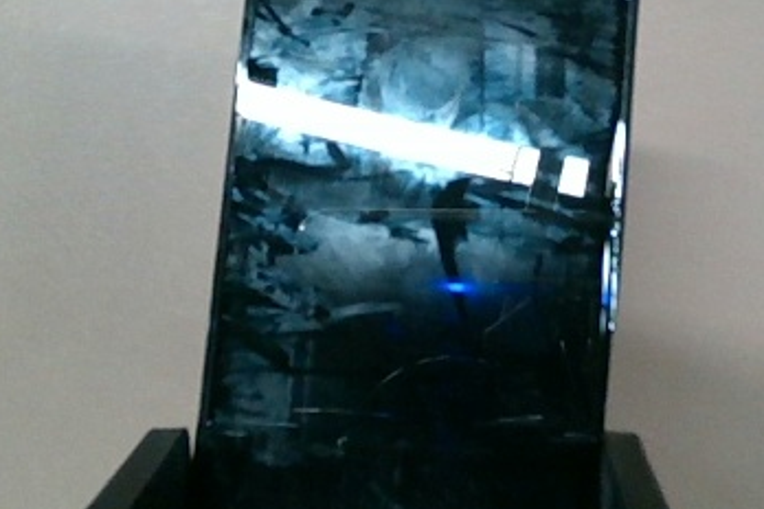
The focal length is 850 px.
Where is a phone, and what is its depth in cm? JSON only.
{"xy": [418, 255], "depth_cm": 15.8}
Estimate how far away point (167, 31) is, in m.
0.282
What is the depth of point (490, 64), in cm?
16.0
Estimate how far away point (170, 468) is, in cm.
14.3
